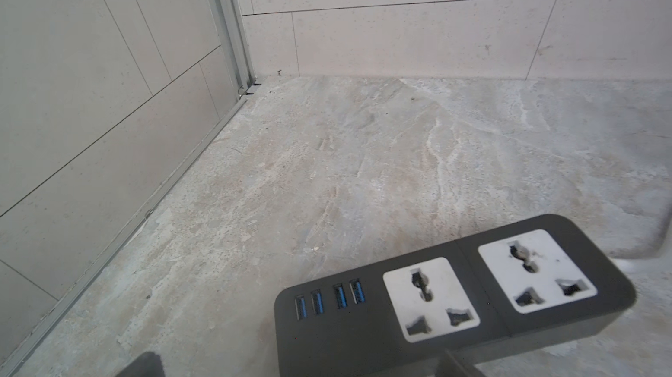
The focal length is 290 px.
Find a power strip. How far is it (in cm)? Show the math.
Location: (516, 288)
Endpoints: (277, 348), (613, 263)
Apparent size = √((613 - 277)² + (348 - 263)²) = 347 px
Real size ≈ 15.6 cm
Depth = focal length · real size / apparent size = 290 · 15.6 / 347 = 13.0 cm
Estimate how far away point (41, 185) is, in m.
0.231
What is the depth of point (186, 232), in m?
0.245
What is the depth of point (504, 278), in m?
0.135
